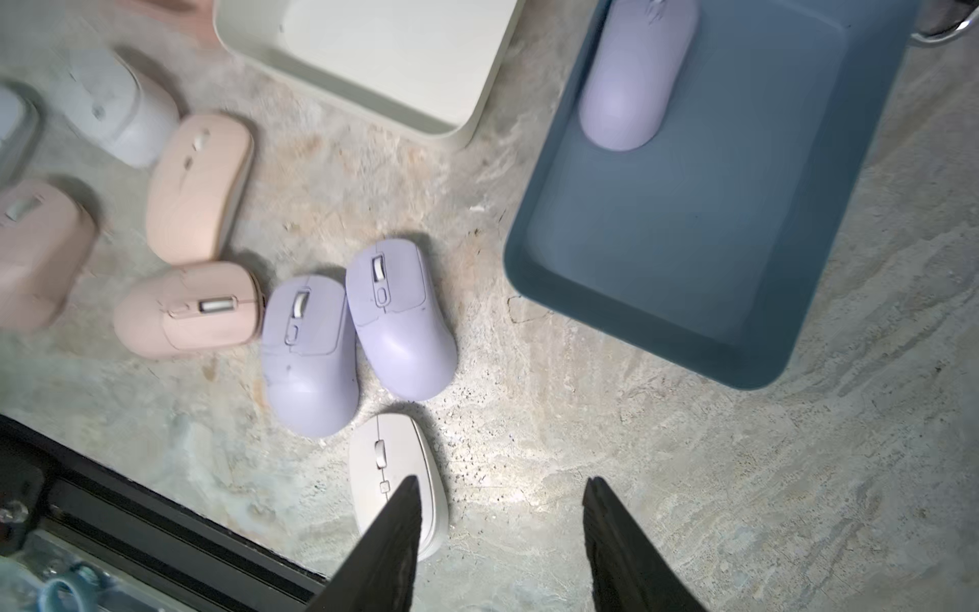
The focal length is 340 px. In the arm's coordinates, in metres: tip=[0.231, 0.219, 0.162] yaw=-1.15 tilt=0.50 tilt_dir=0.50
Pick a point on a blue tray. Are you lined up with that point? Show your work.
Blue tray: at (689, 255)
Where the gripper would land: (506, 385)
Error right in the picture ≈ 0.132 m
Error up in the picture ≈ 0.092 m
Picture right, in the arm's axes = (cos(yaw), sin(yaw)) = (cos(-1.15), sin(-1.15)) = (0.408, -0.913)
Picture up, in the arm's axes = (-sin(yaw), cos(yaw)) = (0.913, 0.408)
Move = error right · picture right + error up · picture up = 0.132 · (0.408, -0.913) + 0.092 · (0.913, 0.408) = (0.138, -0.083) m
New position = tip + move = (0.231, 0.219) + (0.138, -0.083) = (0.369, 0.136) m
Distance to move = √(0.138² + (-0.083)²) = 0.161 m
Lined up (within 0.02 m)? 0.161 ≥ 0.02, so no
